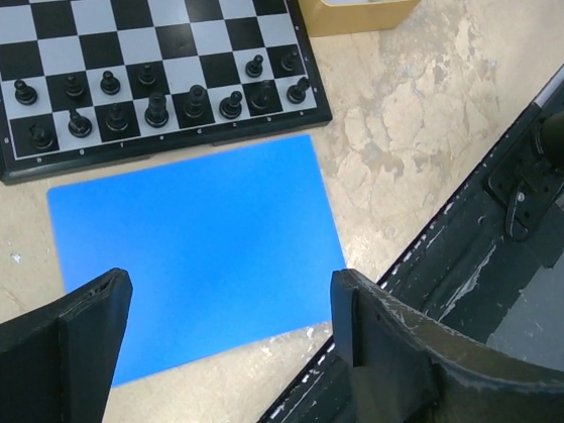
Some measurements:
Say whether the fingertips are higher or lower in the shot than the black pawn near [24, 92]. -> In the shot, the fingertips appear lower than the black pawn near [24, 92].
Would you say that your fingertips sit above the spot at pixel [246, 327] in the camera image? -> Yes.
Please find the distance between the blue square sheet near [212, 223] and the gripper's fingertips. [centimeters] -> The blue square sheet near [212, 223] is 21.6 centimeters away.
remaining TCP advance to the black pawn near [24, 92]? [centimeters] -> Close to 20.1 centimeters.
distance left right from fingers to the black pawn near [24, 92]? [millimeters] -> Something like 169 millimeters to the left.
